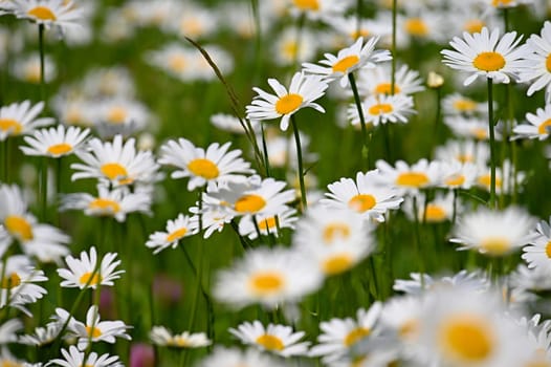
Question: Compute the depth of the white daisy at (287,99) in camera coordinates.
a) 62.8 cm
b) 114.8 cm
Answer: a

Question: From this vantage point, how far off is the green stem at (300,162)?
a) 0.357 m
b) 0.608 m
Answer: b

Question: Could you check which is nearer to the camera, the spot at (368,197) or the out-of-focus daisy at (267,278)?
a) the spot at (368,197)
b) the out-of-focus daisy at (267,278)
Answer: b

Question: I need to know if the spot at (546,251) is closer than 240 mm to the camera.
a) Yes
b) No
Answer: b

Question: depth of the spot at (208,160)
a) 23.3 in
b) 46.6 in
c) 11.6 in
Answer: a

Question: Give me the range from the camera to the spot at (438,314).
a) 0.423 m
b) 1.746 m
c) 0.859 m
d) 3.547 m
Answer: a

